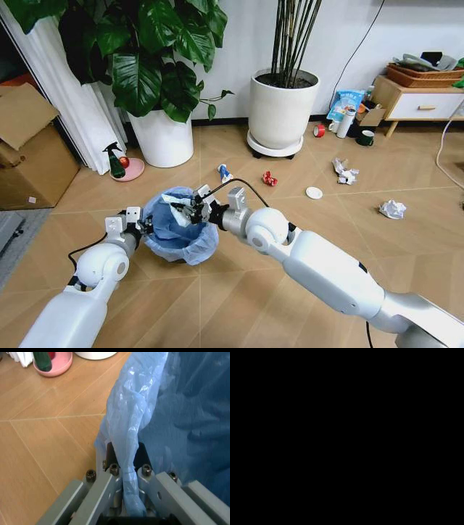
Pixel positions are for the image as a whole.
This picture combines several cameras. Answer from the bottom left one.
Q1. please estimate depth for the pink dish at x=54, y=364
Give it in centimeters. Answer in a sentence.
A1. The estimated depth of the pink dish at x=54, y=364 from the camera is 63.9 centimeters.

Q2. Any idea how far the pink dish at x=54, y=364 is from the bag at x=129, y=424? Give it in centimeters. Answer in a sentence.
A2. The distance from the pink dish at x=54, y=364 to the bag at x=129, y=424 is 71.4 centimeters.

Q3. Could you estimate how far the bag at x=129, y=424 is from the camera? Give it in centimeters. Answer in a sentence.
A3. The distance from the camera to the bag at x=129, y=424 is 9.1 centimeters.

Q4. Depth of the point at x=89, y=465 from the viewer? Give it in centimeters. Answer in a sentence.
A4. The camera is separated from the point at x=89, y=465 by 41.9 centimeters.

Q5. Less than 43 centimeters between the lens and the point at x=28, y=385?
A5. no

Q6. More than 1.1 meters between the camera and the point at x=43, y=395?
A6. no

